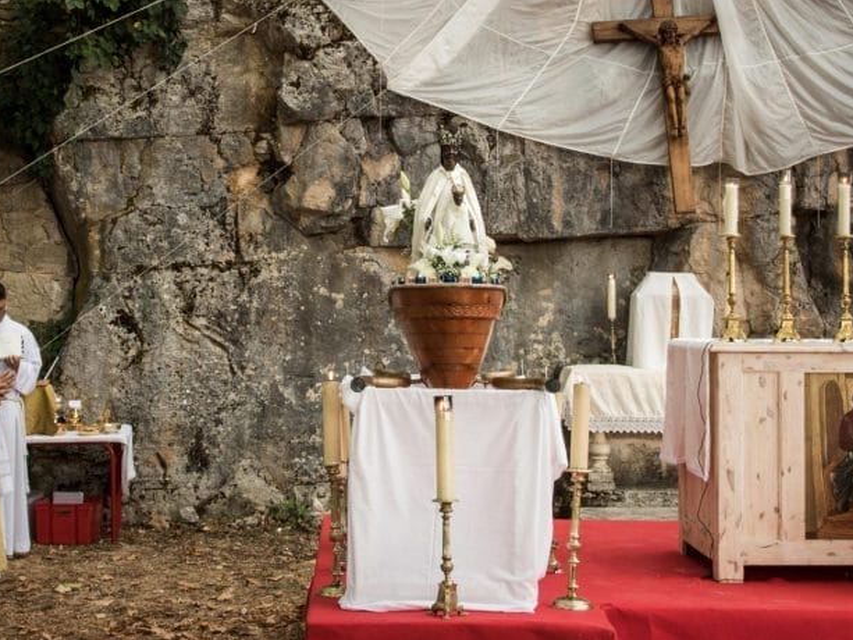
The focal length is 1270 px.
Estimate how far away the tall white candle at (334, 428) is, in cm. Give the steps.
Edge pixels: (332, 378), (334, 467)
True size ~ 37.8 cm
Size in pixels = sqrt((334 - 332)**2 + (467 - 378)**2) = 89 px
Distance = focal length * true size / size in pixels = 1270 * 37.8 / 89 = 539.4 cm
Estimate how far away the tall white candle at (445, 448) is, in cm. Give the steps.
Edge pixels: (443, 394), (445, 502)
True size ~ 39.0 cm
Size in pixels = sqrt((445 - 443)**2 + (502 - 394)**2) = 108 px
Distance = focal length * true size / size in pixels = 1270 * 39.0 / 108 = 458.6 cm
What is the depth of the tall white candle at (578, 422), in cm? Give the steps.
Edge pixels: (581, 381), (578, 473)
True size ~ 36.8 cm
Size in pixels = sqrt((581 - 578)**2 + (473 - 381)**2) = 92 px
Distance = focal length * true size / size in pixels = 1270 * 36.8 / 92 = 508.0 cm
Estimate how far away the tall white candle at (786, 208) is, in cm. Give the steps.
Edge pixels: (785, 170), (786, 238)
True size ~ 30.4 cm
Size in pixels = sqrt((786 - 785)**2 + (238 - 170)**2) = 68 px
Distance = focal length * true size / size in pixels = 1270 * 30.4 / 68 = 567.8 cm
